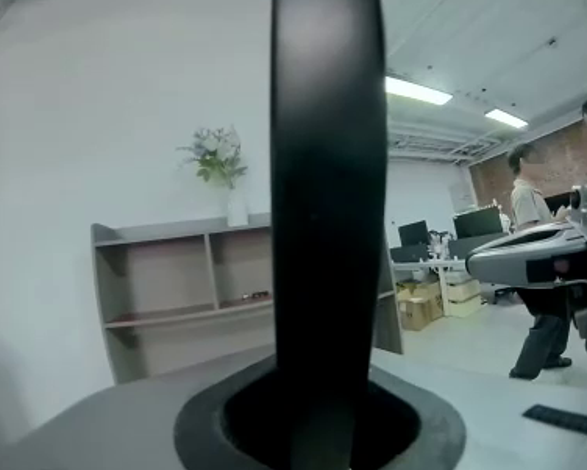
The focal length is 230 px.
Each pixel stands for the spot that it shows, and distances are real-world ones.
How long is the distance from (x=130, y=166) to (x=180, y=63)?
484 millimetres

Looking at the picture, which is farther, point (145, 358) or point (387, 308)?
point (387, 308)

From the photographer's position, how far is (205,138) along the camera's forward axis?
2.056 ft

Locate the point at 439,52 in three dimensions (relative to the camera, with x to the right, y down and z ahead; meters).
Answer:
(1.601, -2.050, 1.933)

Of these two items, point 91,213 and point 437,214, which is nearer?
point 91,213

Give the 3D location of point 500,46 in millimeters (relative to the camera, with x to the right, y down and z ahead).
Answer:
(2405, -2241, 1701)

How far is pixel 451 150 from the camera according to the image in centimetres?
445.5

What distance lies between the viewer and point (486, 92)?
2592 millimetres

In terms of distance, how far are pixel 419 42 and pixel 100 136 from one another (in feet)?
9.259

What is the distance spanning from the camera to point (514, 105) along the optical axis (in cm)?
286.0

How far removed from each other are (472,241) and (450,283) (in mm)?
764

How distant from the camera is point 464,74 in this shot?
2.243 metres

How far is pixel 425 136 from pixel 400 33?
2357mm

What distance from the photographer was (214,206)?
0.778 metres

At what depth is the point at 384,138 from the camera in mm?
50

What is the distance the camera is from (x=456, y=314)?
2.824 m

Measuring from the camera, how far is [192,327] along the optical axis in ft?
2.308

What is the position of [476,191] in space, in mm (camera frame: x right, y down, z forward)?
(4681, -1108, 4983)

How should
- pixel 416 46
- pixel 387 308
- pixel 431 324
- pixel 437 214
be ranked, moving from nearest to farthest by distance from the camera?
pixel 387 308 → pixel 416 46 → pixel 431 324 → pixel 437 214

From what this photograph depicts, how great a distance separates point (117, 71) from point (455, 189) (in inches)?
247.23

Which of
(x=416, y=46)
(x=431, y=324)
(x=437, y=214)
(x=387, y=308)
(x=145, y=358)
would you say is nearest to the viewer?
(x=145, y=358)

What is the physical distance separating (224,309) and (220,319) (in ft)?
0.472

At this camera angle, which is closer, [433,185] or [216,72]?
[216,72]
